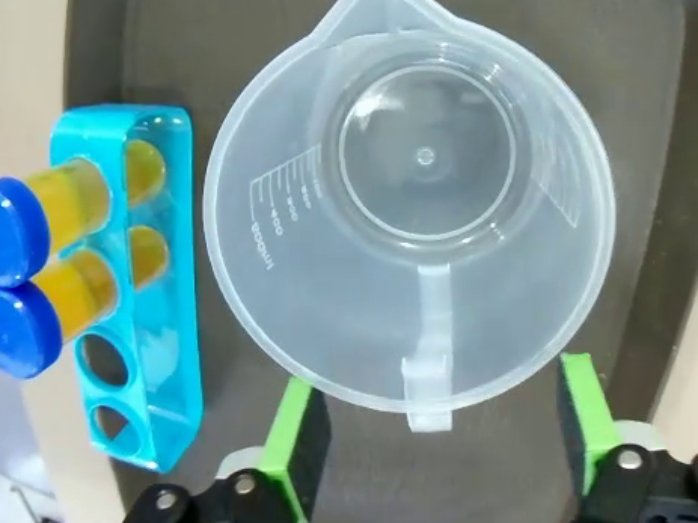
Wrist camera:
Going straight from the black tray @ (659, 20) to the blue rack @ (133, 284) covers 0.247 metres.
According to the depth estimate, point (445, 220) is 0.234 metres from the camera.
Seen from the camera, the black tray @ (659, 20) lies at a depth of 0.187 metres.
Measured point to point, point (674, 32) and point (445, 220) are 0.131 metres apart.
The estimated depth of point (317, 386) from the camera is 0.139 metres.
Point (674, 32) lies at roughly 0.186 metres from the camera.
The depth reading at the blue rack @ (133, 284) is 0.217 metres.
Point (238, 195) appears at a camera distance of 0.135 metres.
